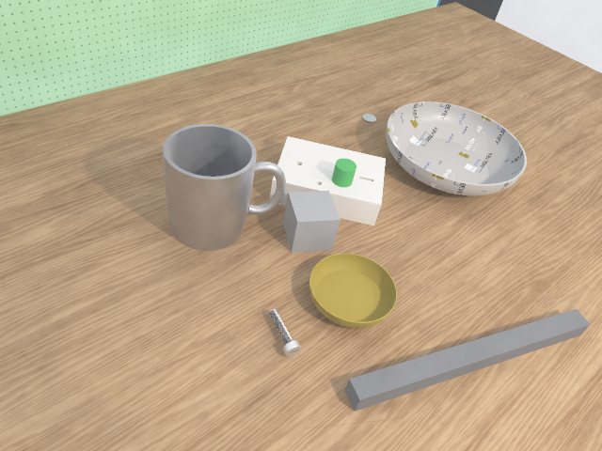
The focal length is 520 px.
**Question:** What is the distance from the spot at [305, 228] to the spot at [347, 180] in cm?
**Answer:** 9 cm

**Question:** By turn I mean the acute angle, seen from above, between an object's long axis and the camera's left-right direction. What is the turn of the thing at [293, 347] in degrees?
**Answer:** 64°

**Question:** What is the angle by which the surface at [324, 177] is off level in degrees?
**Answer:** 1°

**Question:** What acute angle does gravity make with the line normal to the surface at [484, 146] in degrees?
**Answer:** 34°

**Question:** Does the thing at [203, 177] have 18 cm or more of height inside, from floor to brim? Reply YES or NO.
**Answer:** NO

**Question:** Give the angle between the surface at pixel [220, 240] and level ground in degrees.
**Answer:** 84°

